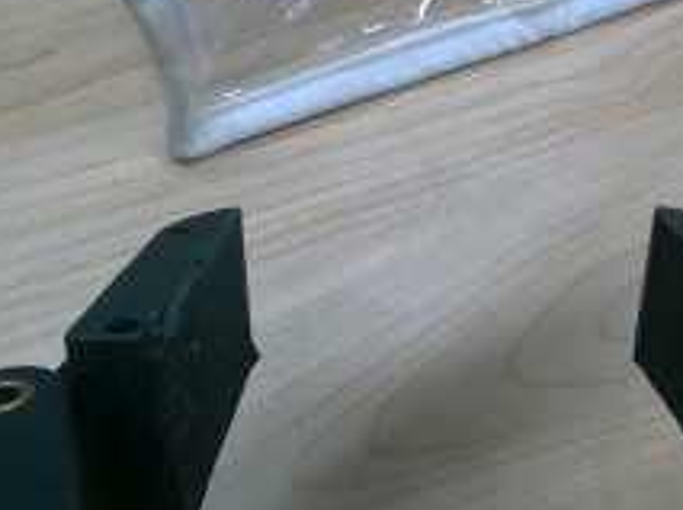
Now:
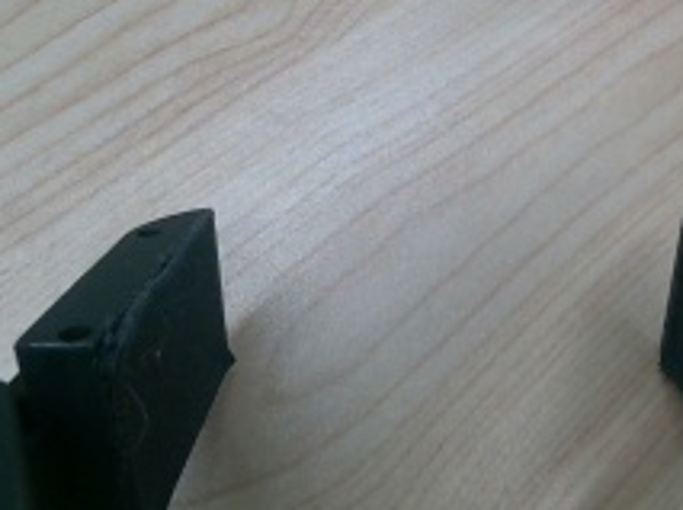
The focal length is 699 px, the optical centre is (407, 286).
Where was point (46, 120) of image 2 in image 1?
[455, 112]
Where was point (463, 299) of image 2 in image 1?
out of view
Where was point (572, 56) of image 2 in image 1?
out of view
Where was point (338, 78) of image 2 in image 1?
[667, 135]
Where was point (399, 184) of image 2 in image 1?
out of view
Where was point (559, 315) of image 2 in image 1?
out of view
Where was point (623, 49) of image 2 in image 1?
out of view
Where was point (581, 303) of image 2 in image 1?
out of view
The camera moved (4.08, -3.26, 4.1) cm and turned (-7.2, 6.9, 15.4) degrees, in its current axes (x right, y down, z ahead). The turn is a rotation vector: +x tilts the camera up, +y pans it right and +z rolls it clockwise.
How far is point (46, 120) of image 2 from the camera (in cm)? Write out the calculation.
In image 1: (455, 112)
Lens distortion: small
Without the rotation = (455, 112) rotated by (7.2, -6.9, -15.4) degrees = (310, 20)
Shift in x = 310 − 46 = 264 px
Pixels from centre = 310 − 407 = -97 px
Depth = (focal length × move right − pixels from centre × move ahead) ÷ shift = (699 × 4.08 − (-97) × 4.1) ÷ 264 = (2851.92 − (-397.7)) ÷ 264 = 3249.62 ÷ 264 = 12.3 cm
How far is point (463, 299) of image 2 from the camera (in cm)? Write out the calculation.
In image 1: out of view, so can't triangulate
Depth ≈ 10.9 cm
